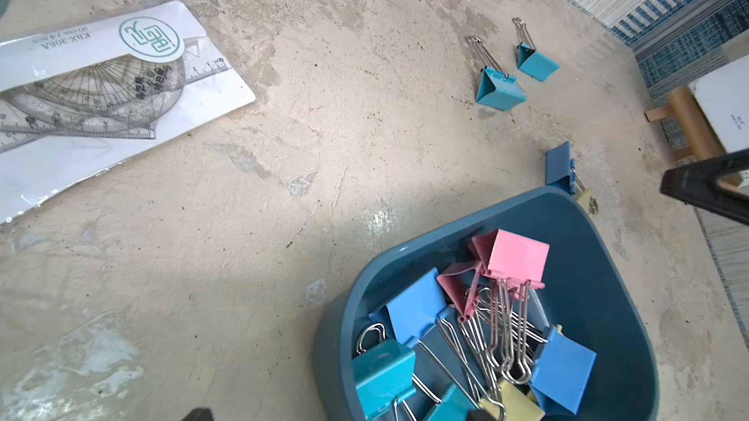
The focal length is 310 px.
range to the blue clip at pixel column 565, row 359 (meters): 0.22
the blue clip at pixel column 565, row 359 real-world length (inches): 2
